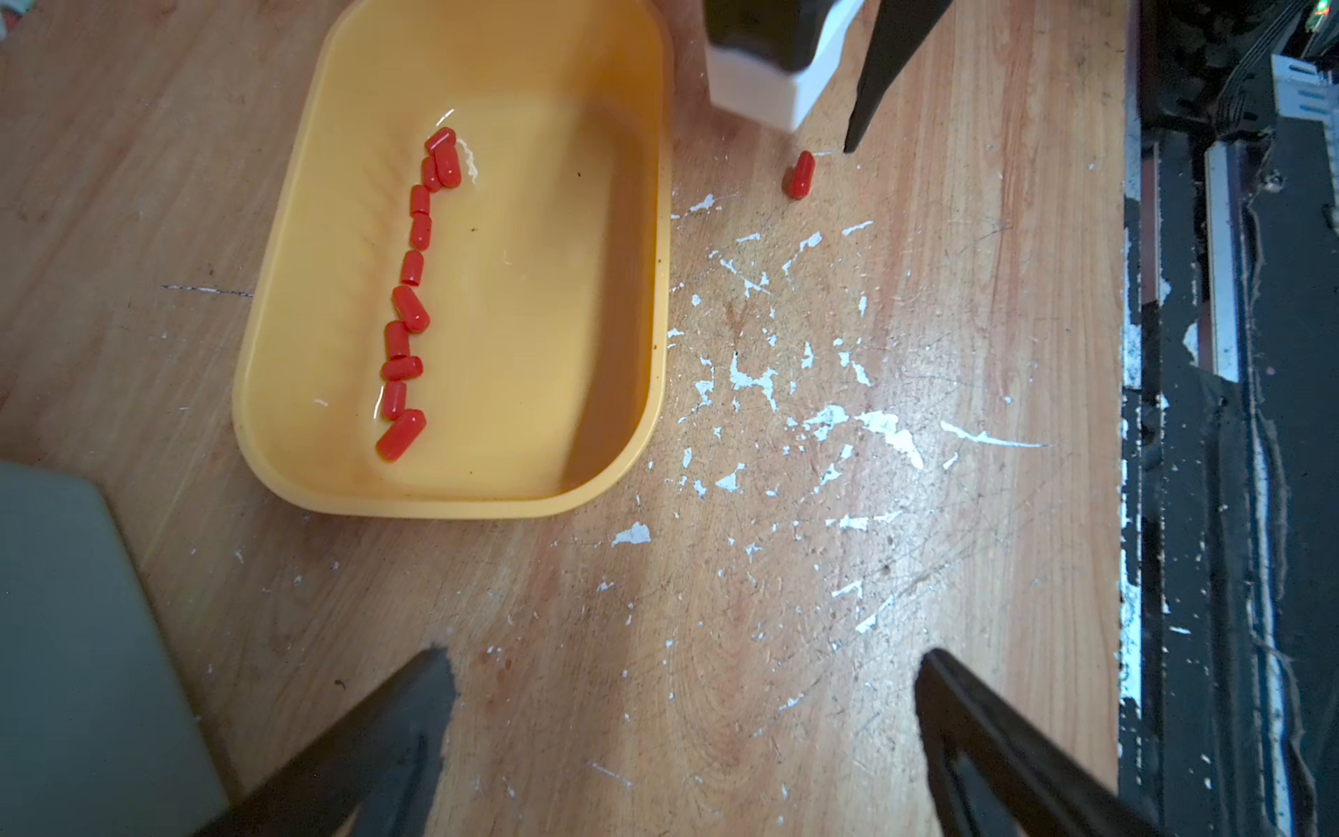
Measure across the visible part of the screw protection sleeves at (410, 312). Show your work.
Physical size ≈ 2.8 cm
Edges: (396, 288), (422, 332)
Apparent size = √((422 − 396)² + (332 − 288)²) = 51 px
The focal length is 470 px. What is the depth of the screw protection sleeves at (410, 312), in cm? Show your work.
Depth = focal length × physical size ÷ apparent size = 470 × 2.8 ÷ 51 = 25.8 cm
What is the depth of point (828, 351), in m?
0.247
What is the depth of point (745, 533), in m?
0.224
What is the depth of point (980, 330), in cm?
24.9
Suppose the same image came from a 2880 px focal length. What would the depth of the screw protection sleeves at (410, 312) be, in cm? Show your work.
Depth = focal length × physical size ÷ apparent size = 2880 × 2.8 ÷ 51 = 158.1 cm
